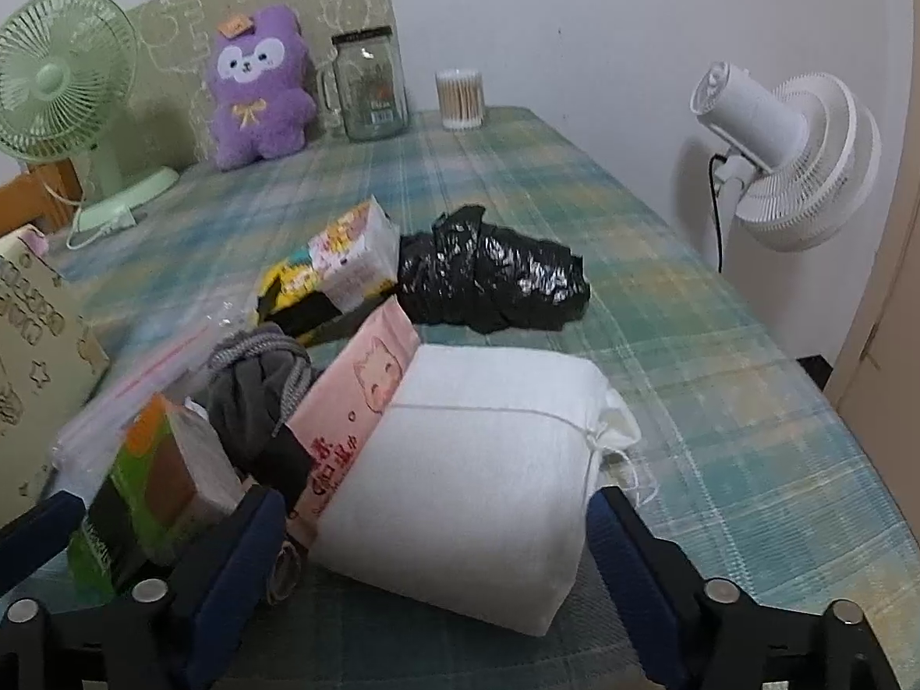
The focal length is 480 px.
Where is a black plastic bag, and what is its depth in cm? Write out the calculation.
Location: (475, 275)
Edge pixels: (486, 332), (501, 227)
Apparent size = √((501 - 486)² + (332 - 227)²) = 106 px
Physical size ≈ 4.8 cm
Distance = focal length × physical size / apparent size = 480 × 4.8 / 106 = 21.7 cm
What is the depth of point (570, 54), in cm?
56.3
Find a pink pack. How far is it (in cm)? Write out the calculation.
Location: (337, 415)
Edge pixels: (305, 396), (371, 433)
Apparent size = √((371 - 305)² + (433 - 396)²) = 76 px
Physical size ≈ 2.5 cm
Distance = focal length × physical size / apparent size = 480 × 2.5 / 76 = 15.8 cm
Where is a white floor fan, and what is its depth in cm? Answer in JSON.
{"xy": [800, 166], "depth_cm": 44.7}
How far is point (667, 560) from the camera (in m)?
0.08
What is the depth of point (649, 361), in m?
0.19
